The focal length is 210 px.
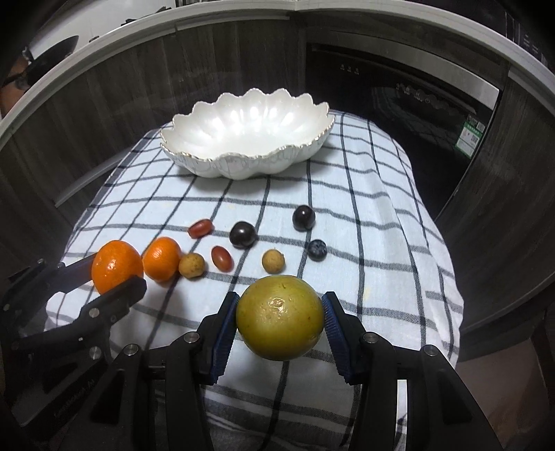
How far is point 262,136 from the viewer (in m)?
0.364

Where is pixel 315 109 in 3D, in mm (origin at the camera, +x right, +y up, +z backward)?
(63, 235, -335)

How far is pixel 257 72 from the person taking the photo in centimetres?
54.0

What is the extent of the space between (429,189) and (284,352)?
1.723ft

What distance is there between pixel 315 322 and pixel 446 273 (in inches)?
7.81

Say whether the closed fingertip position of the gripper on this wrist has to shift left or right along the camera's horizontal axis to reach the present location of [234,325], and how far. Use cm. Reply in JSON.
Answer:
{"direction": "left", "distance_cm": 2.4}

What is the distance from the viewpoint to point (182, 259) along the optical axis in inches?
7.66

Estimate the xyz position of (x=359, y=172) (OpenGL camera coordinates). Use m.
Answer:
(0.121, 0.100, -0.298)

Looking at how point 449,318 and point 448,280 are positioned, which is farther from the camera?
point 448,280

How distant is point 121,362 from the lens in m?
0.051

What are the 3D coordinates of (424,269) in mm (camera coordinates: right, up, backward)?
(147, -31, -180)

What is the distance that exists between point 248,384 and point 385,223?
0.221m

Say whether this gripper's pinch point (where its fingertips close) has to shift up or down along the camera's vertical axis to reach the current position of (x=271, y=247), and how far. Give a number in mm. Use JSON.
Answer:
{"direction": "up", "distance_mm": 28}

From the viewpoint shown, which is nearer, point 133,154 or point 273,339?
point 273,339

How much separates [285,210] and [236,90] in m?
0.556

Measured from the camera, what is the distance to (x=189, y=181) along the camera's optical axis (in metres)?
0.301

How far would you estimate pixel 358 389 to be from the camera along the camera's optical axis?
0.132m

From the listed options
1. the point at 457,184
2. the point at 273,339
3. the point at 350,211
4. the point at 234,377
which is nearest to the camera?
the point at 273,339

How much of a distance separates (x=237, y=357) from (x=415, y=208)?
0.278 meters

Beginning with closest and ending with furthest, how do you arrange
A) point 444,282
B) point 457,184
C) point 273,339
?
point 273,339
point 444,282
point 457,184

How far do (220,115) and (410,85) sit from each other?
1.400 feet

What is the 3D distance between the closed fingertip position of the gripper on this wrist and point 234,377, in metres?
0.090

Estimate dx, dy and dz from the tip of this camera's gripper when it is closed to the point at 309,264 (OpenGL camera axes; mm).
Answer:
(28, 11, -84)

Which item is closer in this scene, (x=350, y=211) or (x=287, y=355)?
(x=287, y=355)

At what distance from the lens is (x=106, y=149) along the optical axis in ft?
1.477

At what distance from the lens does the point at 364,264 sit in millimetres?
209

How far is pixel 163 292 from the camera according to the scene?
19.4 cm
